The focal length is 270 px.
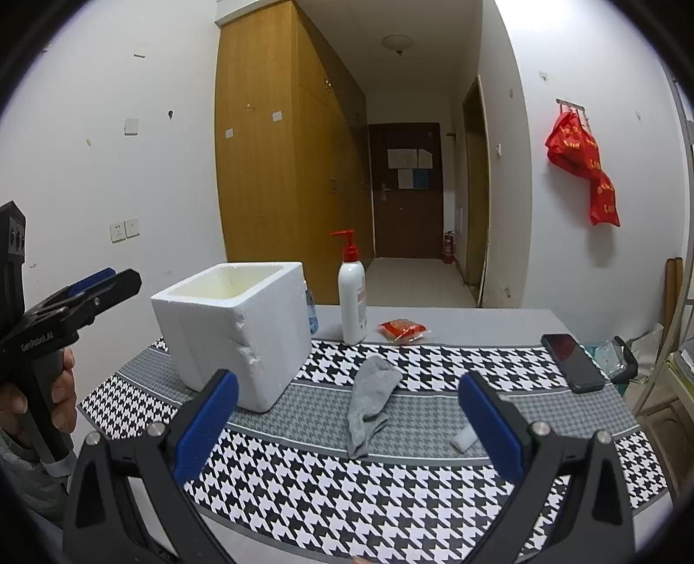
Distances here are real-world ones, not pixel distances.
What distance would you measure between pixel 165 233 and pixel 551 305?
214.6cm

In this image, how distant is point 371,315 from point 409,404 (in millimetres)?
276

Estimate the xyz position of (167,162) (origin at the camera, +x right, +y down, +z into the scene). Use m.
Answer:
(-0.983, -0.728, 1.069)

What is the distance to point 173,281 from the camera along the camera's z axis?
123.8cm

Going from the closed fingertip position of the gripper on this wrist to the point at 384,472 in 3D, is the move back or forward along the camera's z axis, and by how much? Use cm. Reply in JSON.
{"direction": "forward", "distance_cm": 10.2}

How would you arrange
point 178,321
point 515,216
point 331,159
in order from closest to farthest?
point 178,321
point 515,216
point 331,159

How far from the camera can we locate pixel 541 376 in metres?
0.33

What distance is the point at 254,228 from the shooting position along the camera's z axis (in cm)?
157.0

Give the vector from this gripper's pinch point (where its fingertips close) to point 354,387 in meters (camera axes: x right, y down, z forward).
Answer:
(0.007, 0.079, 0.192)

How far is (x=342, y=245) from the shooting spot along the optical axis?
2.37 m

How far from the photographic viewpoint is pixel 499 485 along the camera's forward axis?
0.610ft

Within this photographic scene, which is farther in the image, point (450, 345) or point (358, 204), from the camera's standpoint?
point (358, 204)

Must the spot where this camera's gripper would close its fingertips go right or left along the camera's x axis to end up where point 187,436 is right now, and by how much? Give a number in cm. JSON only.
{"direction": "left", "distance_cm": 5.1}

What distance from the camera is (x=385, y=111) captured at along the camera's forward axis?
124.43 inches

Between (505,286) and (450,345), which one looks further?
(505,286)

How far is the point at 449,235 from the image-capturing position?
11.529ft

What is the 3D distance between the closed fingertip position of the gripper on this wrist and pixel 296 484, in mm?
192

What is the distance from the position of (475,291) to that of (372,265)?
153.7 cm

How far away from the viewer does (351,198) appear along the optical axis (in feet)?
8.71

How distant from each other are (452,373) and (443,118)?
3893 mm

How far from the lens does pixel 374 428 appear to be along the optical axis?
279mm

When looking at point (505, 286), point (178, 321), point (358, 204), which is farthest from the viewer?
point (358, 204)

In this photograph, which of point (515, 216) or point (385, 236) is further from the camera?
point (385, 236)

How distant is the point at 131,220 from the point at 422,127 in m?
3.66

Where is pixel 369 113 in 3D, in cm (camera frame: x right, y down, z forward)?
(32.4, -266.4, 322.7)

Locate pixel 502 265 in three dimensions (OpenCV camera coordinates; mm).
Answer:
(1039, -199, 1557)

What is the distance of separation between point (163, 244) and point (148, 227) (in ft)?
0.45
